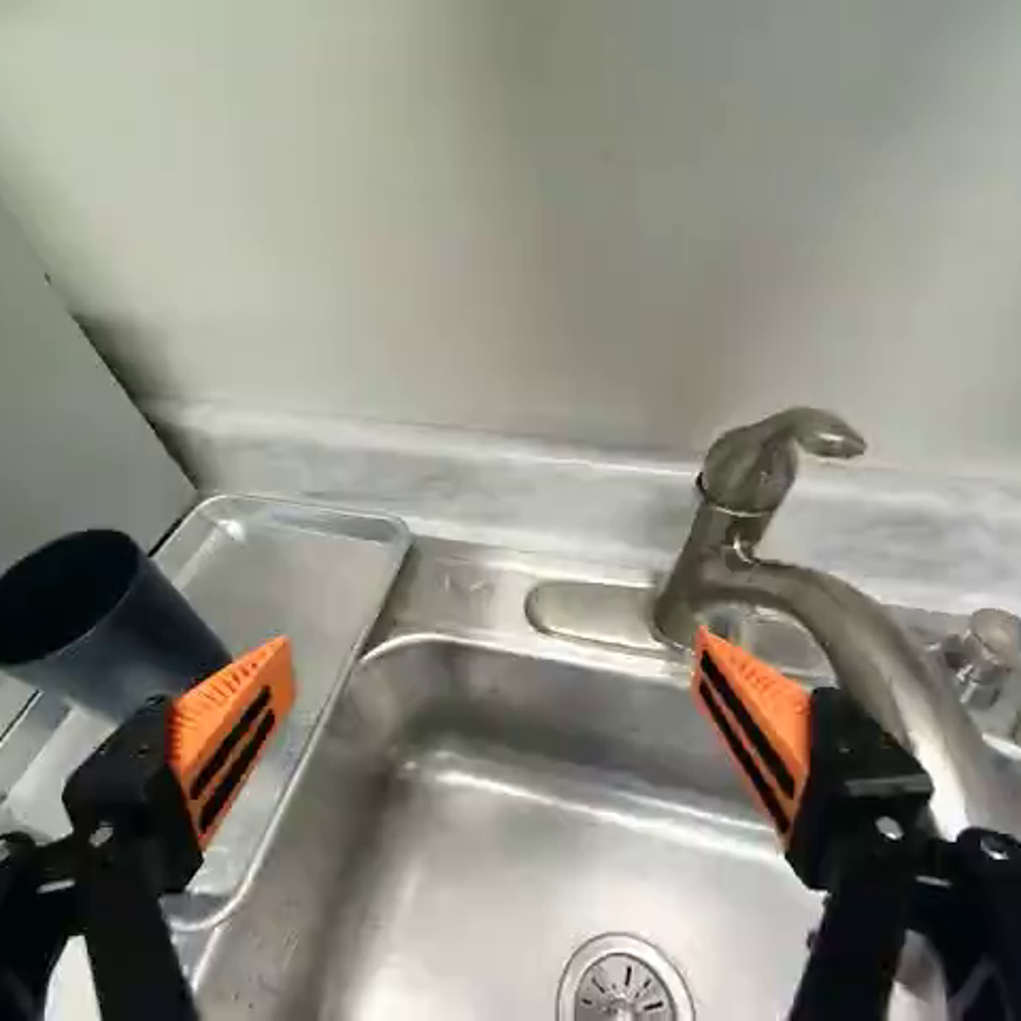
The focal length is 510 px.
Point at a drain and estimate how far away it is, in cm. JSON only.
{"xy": [620, 979], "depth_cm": 43.9}
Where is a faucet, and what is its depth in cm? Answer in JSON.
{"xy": [747, 477], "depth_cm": 27.8}
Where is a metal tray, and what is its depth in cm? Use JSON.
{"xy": [269, 568], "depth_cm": 49.1}
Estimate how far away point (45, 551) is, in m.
0.30
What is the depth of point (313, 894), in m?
0.40
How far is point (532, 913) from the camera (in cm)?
47.0
